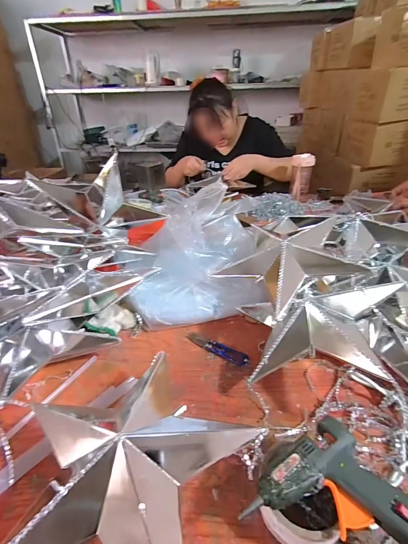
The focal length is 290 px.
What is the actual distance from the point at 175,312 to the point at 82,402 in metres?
0.205

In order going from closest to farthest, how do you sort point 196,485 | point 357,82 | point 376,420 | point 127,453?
1. point 127,453
2. point 196,485
3. point 376,420
4. point 357,82

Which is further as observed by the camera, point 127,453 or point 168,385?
point 168,385

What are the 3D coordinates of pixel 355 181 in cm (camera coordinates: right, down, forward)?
(97.6, -58.4, 187.3)

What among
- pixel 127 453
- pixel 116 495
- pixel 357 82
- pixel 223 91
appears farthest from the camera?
pixel 357 82

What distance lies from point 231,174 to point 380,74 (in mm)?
1171

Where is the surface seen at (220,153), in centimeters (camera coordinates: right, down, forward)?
(8.1, -58.2, 142.5)

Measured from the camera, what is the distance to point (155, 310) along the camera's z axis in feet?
1.778

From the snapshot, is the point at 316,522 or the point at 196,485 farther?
the point at 196,485

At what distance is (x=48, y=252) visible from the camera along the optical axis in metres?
0.522

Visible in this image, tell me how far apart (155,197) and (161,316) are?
2.414 feet

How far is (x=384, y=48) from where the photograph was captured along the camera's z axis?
1585 millimetres

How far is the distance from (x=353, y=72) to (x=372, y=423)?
2204 mm

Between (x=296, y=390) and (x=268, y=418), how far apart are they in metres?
0.069

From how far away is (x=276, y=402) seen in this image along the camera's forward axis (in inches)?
16.23

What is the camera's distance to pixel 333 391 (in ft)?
1.381

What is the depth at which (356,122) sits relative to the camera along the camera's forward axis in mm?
1893

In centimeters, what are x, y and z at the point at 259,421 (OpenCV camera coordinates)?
(7.3, 19.8, 38.4)

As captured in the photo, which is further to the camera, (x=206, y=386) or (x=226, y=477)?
(x=206, y=386)

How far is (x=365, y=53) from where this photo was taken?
5.722ft

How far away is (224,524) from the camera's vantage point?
0.294m

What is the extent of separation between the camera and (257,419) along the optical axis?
38.7cm

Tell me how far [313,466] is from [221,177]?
1083mm
